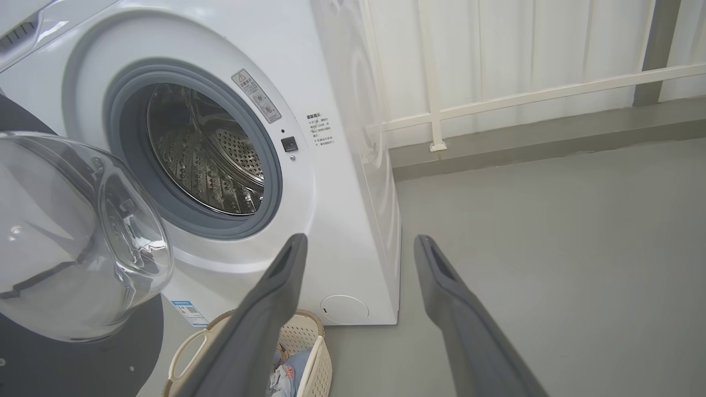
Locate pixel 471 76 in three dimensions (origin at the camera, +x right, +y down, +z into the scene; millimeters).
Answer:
(532, -640, 1191)

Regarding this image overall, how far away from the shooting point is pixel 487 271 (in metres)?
0.701

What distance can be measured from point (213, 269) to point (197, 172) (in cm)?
31.2

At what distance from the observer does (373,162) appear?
1.802 feet

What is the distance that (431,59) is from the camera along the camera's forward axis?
3.495ft

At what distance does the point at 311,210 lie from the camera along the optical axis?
488 mm

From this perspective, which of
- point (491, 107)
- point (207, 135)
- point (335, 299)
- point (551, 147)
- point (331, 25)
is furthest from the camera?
point (491, 107)

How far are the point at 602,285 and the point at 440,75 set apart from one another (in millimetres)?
1031

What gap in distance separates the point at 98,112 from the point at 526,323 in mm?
910

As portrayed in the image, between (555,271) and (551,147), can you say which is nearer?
(555,271)

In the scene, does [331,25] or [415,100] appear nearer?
[331,25]

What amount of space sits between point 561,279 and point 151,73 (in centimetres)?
89.9

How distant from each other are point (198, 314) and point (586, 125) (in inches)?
61.04

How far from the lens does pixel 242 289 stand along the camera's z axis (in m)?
0.629

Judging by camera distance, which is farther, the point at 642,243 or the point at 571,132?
the point at 571,132

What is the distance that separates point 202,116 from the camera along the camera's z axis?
2.617 ft

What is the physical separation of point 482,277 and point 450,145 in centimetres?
77.3

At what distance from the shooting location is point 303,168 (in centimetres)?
44.9

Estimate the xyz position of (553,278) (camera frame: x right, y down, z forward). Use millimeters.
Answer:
(476, 137, 631)

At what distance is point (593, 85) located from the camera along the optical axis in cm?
102.0

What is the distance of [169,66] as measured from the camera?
1.285 ft

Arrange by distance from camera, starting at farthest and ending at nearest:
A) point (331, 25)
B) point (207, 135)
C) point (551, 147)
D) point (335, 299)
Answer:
point (551, 147) > point (207, 135) > point (335, 299) > point (331, 25)

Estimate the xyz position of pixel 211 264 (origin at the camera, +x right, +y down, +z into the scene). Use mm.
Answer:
(-318, 99, 613)
